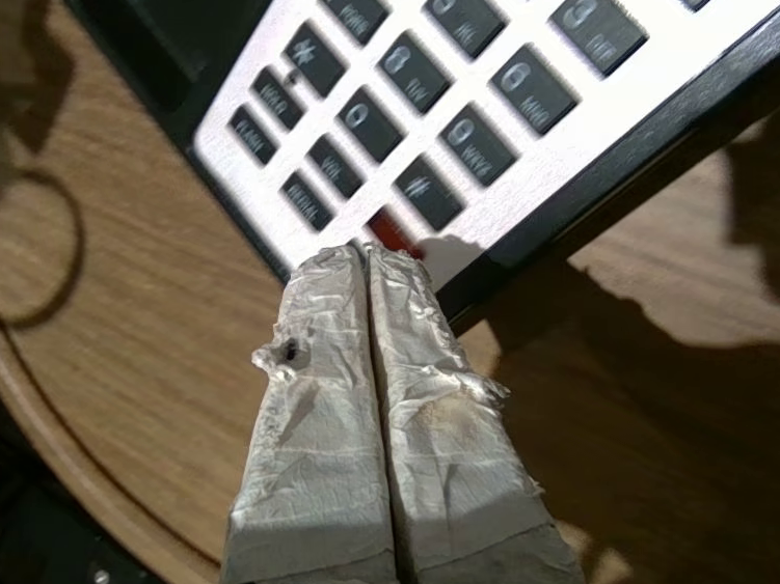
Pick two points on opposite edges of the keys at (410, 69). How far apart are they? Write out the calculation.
Physical size: about 1.5 cm
Endpoints: (392, 48), (437, 100)
Size in the image = sqrt((437 - 392)^2 + (100 - 48)^2) = 69 px
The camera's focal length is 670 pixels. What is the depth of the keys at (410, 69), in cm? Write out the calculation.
Depth = focal length * physical size / size in the image = 670 * 1.5 / 69 = 14.6 cm
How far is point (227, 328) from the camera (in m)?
0.228
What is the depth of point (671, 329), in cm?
15.3
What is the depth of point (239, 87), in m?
0.168
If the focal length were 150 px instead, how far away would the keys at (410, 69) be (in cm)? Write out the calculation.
Depth = focal length * physical size / size in the image = 150 * 1.5 / 69 = 3.3 cm
